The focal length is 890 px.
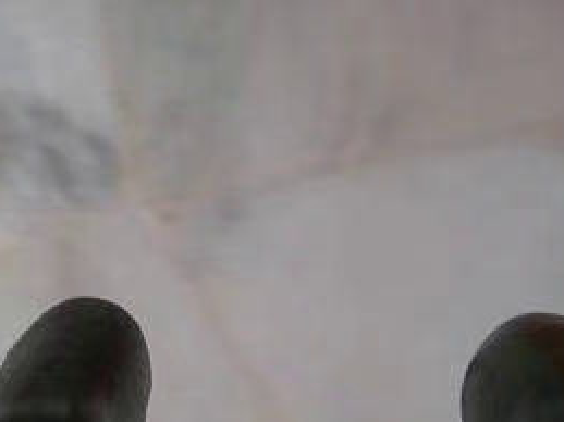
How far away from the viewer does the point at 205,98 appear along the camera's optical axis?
684 mm

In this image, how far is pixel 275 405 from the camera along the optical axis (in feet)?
2.097

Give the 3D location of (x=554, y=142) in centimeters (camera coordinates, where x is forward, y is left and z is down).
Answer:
(67.7, -20.1, -4.9)

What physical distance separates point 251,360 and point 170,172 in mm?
153

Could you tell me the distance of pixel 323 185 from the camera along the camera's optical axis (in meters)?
0.670

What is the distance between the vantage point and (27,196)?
66.9 cm

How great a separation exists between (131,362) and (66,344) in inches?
0.41

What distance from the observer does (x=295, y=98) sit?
26.90 inches

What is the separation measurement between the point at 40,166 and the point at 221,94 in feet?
0.483

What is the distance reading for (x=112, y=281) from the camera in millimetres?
657

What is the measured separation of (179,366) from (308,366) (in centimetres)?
9.5

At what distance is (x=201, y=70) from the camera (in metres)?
0.688

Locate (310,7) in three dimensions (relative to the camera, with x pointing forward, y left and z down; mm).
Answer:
(697, -20, -152)

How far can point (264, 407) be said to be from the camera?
639 mm

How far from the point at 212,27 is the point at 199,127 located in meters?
0.078

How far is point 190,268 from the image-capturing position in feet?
2.160

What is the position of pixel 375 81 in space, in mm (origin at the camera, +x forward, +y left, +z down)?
(686, -69, -95)
